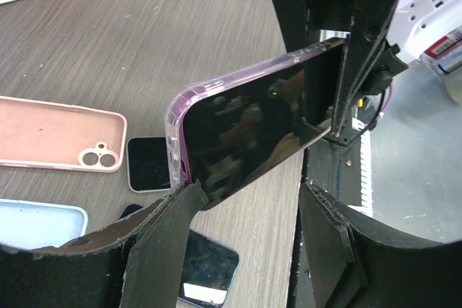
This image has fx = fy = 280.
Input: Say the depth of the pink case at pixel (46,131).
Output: approximately 12.1 inches
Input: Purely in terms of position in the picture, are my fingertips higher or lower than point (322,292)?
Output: higher
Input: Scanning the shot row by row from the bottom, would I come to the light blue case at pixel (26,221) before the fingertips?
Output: yes
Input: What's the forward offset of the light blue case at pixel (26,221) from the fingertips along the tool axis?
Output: approximately 1.7 inches
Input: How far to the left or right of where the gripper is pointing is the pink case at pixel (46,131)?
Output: left 8.9 inches
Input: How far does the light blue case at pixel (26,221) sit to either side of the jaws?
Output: left 8.6 inches
